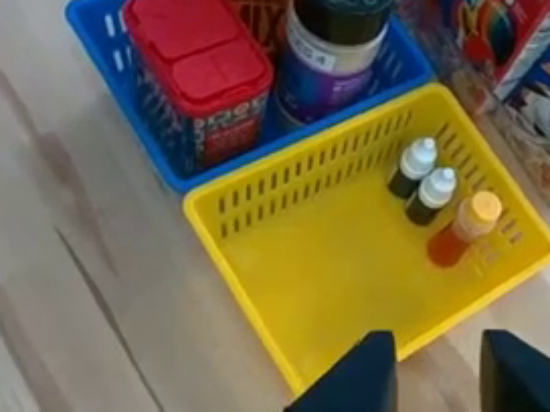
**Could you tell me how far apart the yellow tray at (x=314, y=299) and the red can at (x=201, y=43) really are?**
approx. 5.4 inches

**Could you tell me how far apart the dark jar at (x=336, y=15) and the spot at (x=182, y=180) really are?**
approx. 3.9 inches

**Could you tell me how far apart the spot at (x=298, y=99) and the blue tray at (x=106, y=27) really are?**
approx. 3.9 inches

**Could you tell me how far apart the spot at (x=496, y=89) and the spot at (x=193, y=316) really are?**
approx. 8.1 inches

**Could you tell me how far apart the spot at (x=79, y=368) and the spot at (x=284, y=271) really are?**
approx. 4.2 inches

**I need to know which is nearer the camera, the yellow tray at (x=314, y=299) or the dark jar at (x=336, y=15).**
the dark jar

